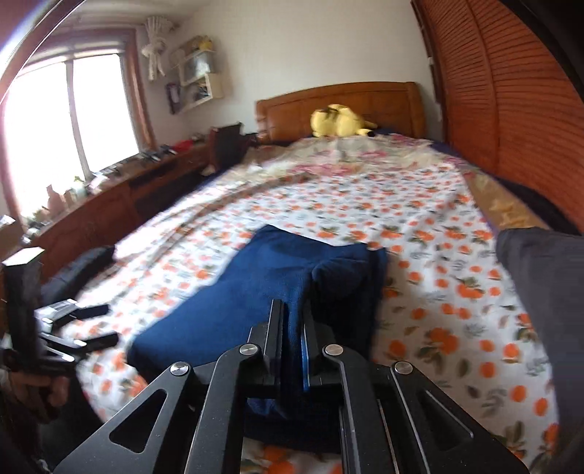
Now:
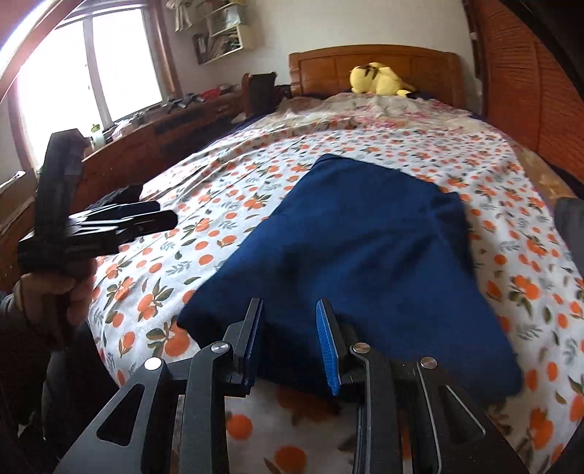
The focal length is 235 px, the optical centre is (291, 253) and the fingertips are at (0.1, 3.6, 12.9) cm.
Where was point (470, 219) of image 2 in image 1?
[393, 274]
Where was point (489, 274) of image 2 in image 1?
[397, 333]
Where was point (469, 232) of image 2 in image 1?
[388, 290]
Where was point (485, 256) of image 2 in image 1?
[399, 313]
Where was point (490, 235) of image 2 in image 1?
[413, 288]
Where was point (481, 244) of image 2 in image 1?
[400, 300]
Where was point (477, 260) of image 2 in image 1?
[385, 321]
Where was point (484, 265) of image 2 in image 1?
[393, 325]
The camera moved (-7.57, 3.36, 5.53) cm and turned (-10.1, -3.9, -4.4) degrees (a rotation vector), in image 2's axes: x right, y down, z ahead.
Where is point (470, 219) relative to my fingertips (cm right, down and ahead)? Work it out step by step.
Same point in image 1: (393, 274)
Lens distortion: too large to triangulate
Depth by eye ≈ 23.5 cm
Right of the camera ≈ 23.1 cm
Down from the camera ≈ -4.4 cm
Offset = (right, down, depth) − fingertips = (23.1, -4.4, 23.5) − (0.1, 3.6, 12.9) = (23.0, -8.0, 10.6) cm
Would the fingertips close on that exact spot? no
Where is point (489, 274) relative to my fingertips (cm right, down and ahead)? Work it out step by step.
Same point in image 1: (397, 333)
Lens distortion: too large to triangulate
Depth by eye ≈ 16.9 cm
Right of the camera ≈ 19.6 cm
Down from the camera ≈ 2.1 cm
Offset = (right, down, depth) − fingertips = (19.6, 2.1, 16.9) − (0.1, 3.6, 12.9) = (19.5, -1.5, 4.0) cm
Would the fingertips close on that exact spot? no
